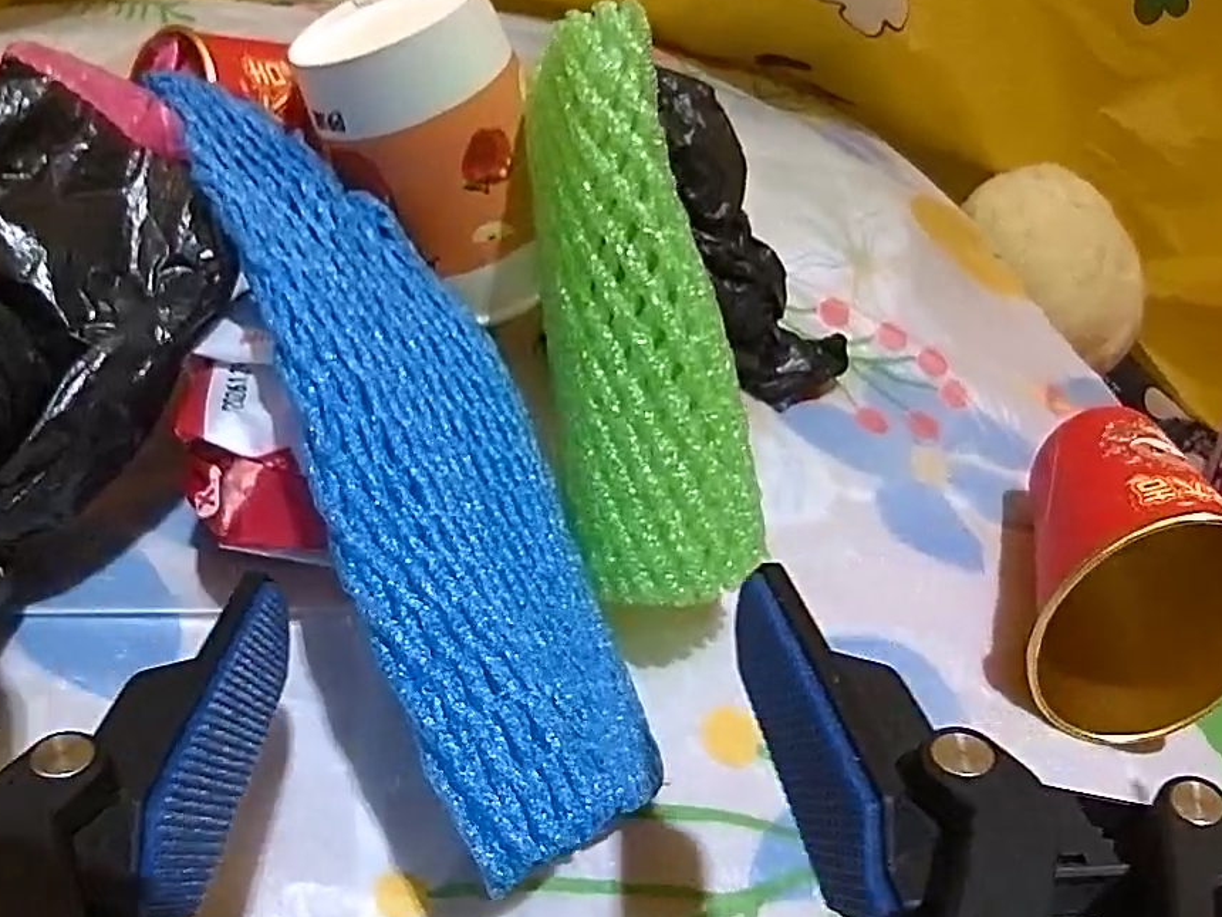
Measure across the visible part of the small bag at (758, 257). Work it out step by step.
Physical size ≈ 10.6 cm
Endpoints: (700, 79), (805, 401)
Size in the image = √((805 − 700)² + (401 − 79)²) = 339 px
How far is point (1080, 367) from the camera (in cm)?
33.9
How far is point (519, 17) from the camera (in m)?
0.422
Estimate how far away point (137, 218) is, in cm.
15.6
